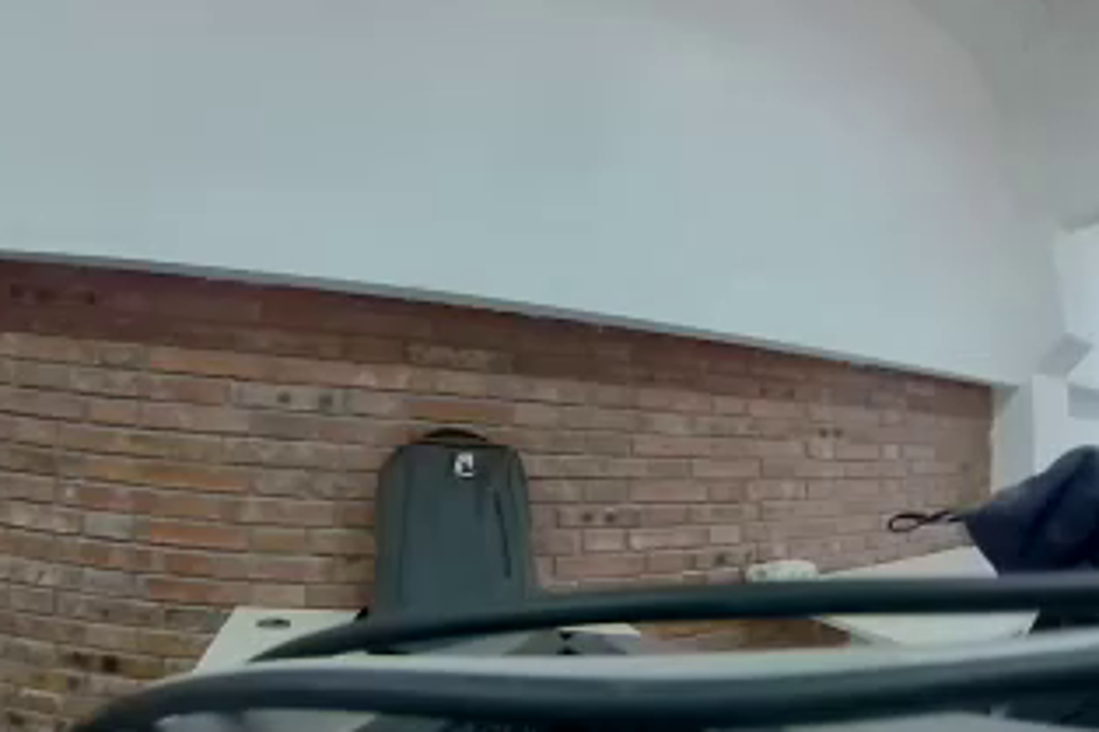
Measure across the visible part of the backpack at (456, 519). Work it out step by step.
Actual size: about 28.3 cm
Opposite edges: (376, 523), (530, 517)
Size in pixels = sqrt((530 - 376)^2 + (523 - 517)^2) = 154 px
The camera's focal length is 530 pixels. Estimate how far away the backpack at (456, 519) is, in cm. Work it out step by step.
Distance from the camera = focal length * actual size / size in pixels = 530 * 28.3 / 154 = 97.4 cm
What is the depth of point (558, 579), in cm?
117.8
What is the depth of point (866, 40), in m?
1.526
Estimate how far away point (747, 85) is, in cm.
129.4
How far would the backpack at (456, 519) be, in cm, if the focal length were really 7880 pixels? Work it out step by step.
Distance from the camera = focal length * actual size / size in pixels = 7880 * 28.3 / 154 = 1448.1 cm
